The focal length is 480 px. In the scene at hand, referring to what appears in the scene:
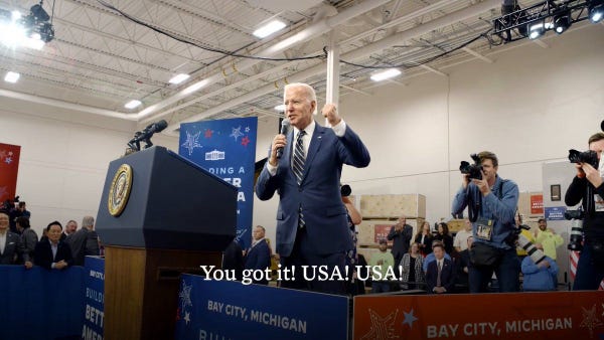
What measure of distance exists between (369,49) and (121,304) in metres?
9.08

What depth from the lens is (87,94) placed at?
1664 centimetres

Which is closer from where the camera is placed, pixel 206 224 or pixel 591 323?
pixel 591 323

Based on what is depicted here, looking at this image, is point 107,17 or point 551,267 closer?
point 551,267

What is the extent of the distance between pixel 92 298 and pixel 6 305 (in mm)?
1821

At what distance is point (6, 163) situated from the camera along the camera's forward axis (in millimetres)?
12492

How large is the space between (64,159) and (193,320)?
56.6ft

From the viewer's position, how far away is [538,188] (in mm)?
10383

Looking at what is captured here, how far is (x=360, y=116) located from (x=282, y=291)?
1351 cm

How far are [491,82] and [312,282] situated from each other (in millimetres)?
10899

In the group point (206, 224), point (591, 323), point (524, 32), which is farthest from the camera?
point (524, 32)

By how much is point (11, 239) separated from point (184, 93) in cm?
843

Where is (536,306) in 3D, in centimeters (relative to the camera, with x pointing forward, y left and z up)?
(165, -81, -47)

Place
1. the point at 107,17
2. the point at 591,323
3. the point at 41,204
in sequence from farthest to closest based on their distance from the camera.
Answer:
the point at 41,204 → the point at 107,17 → the point at 591,323

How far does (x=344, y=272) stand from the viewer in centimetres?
198

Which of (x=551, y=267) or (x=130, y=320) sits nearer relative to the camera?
(x=130, y=320)

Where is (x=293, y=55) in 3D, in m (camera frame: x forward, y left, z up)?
(12.07, 0.22, 2.89)

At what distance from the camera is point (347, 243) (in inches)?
78.9

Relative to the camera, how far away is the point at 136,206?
2.07 metres

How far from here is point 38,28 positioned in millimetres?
8078

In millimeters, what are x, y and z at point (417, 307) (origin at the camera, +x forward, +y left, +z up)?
(1378, -333, -397)

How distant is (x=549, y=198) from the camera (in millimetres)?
9117

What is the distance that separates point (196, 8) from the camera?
10133mm
